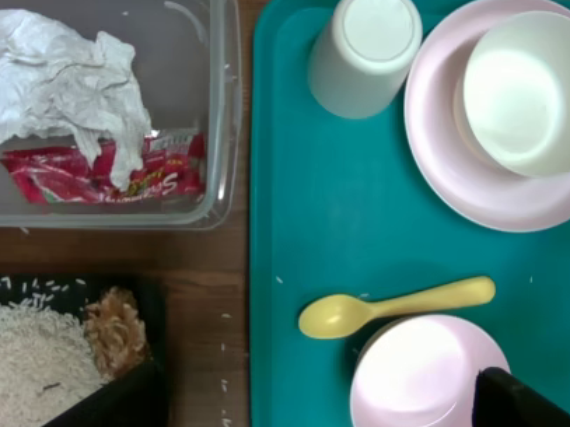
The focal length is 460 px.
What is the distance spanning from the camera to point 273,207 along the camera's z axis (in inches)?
14.06

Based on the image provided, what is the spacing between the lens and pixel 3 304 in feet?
1.139

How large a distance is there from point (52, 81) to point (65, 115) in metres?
0.027

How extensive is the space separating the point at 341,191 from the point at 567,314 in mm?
221

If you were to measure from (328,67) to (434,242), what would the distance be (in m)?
0.162

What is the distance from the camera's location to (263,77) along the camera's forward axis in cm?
35.4

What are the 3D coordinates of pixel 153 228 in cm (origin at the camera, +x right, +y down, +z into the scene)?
(-9.9, 1.2, 35.3)

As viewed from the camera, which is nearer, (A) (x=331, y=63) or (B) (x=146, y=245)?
(A) (x=331, y=63)

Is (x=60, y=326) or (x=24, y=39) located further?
(x=60, y=326)

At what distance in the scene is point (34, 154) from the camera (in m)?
0.324

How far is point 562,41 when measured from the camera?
33.2cm

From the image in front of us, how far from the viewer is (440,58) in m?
0.352

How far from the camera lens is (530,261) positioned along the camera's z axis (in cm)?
36.3

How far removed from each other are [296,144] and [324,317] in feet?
0.444

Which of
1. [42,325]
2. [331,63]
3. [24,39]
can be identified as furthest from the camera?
[42,325]

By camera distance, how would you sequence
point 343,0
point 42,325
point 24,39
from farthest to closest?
point 42,325, point 24,39, point 343,0

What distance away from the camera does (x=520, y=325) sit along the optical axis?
36.2 centimetres

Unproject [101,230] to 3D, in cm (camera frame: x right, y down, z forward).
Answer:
(-13.8, 1.3, 35.6)

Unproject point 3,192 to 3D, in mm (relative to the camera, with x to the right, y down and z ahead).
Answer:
(-202, -15, 345)

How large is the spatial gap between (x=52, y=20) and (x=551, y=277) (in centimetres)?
42.5

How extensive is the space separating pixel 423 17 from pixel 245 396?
33.4cm

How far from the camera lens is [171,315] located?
1.169 feet

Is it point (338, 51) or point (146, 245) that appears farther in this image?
point (146, 245)
